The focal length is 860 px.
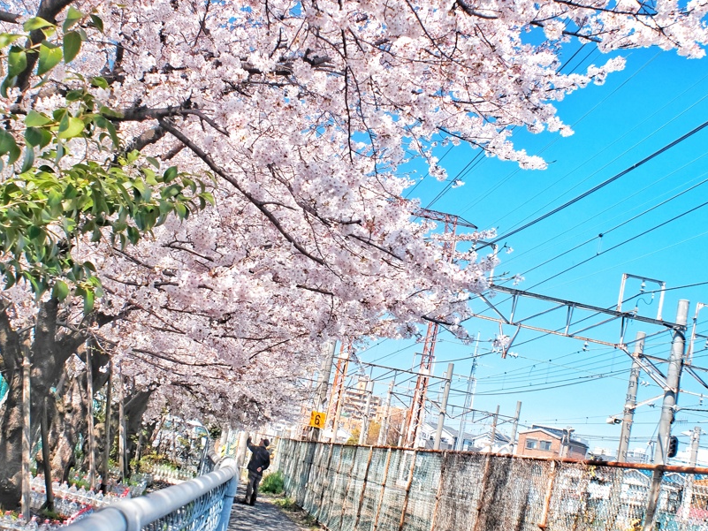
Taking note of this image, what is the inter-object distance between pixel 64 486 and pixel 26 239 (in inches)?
576

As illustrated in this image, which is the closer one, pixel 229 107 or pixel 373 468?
pixel 229 107

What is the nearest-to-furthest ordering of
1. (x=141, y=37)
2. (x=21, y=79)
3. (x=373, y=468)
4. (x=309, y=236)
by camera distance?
(x=21, y=79) < (x=141, y=37) < (x=309, y=236) < (x=373, y=468)

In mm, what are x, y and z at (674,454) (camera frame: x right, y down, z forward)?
(8174, 4822, 22206)

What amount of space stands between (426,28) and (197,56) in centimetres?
221

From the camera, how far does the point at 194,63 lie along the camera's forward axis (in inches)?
303

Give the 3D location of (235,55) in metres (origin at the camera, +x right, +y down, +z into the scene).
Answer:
(-1.05, -1.86, 7.57)

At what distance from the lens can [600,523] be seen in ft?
21.0

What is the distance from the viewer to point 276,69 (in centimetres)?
739

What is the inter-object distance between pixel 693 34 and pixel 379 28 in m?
2.51

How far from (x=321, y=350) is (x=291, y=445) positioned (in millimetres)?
10980

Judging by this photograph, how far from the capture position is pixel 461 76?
7.35 m

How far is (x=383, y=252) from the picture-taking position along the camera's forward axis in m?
9.04

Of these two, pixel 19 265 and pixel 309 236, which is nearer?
pixel 19 265

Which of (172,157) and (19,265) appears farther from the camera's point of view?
(172,157)

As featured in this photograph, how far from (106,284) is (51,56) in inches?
376

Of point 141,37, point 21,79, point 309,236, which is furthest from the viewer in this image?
point 309,236

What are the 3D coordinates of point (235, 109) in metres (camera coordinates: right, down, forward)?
(-1.02, -1.34, 7.37)

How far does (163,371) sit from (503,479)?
1226 cm

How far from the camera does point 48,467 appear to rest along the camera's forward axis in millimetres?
10822

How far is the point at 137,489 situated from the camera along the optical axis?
64.0 ft

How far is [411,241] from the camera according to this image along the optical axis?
8944 mm

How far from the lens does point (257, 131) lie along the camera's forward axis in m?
7.88
